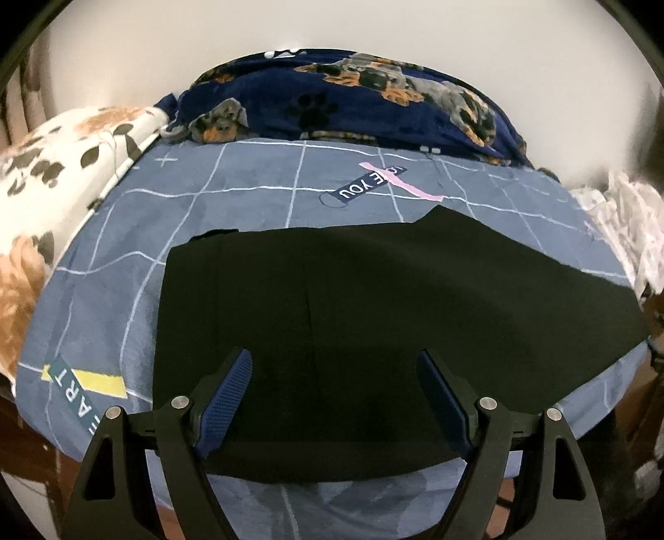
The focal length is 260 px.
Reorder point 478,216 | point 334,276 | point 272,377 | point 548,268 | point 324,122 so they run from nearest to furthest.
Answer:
point 272,377 → point 334,276 → point 548,268 → point 478,216 → point 324,122

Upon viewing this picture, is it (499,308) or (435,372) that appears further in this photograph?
(499,308)

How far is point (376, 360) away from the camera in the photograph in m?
0.15

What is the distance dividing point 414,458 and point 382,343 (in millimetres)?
76

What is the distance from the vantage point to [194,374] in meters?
0.13

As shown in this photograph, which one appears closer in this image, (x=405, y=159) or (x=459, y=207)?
(x=459, y=207)

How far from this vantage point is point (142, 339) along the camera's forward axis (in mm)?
145

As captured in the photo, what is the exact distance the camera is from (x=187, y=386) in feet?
0.41

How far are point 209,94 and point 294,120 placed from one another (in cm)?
21.7

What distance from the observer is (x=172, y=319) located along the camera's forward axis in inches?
5.77

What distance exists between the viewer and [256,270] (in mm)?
178

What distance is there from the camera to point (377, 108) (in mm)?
354

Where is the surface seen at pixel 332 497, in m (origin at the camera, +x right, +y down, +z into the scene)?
(0.000, 0.128, 0.110)

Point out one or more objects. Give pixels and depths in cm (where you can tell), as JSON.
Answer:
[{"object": "navy dog-print blanket", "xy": [353, 99], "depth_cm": 34.6}, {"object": "blue checked bedsheet", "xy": [124, 258], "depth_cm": 18.7}, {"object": "floral pillow", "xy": [50, 175]}]

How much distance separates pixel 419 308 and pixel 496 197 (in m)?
0.33

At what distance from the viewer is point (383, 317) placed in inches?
6.70

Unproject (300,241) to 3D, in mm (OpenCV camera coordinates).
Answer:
(-25, -31, 198)

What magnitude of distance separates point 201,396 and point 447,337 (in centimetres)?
15.7
